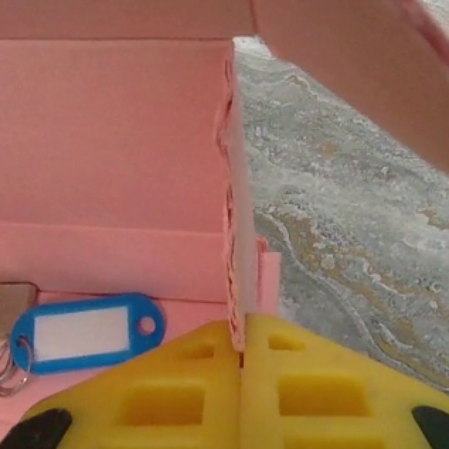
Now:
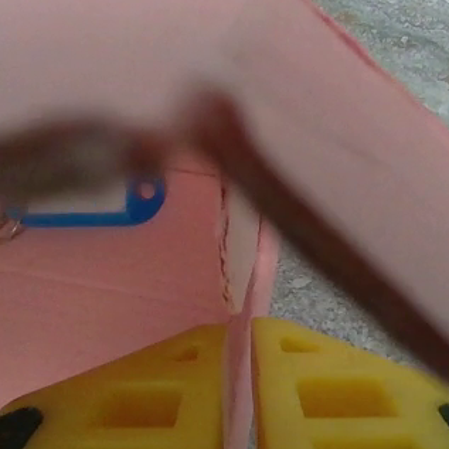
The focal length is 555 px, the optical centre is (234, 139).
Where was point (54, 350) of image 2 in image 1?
out of view
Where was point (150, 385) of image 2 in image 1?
on the gripper
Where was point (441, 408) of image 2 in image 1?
on the gripper
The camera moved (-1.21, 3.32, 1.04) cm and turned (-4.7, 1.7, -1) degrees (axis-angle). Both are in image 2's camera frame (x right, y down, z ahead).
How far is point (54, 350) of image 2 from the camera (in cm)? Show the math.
Match in image 1: out of view, so can't triangulate
Depth ≈ 15.2 cm
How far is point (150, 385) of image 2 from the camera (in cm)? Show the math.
Match in image 1: it moves with the camera, so can't triangulate
Depth ≈ 7.1 cm
